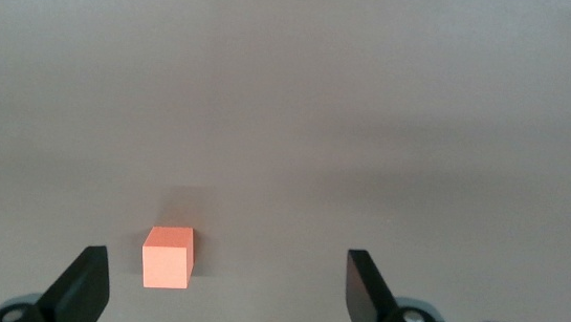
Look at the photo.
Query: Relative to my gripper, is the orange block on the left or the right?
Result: left
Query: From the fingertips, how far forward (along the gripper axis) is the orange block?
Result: approximately 37.3 centimeters
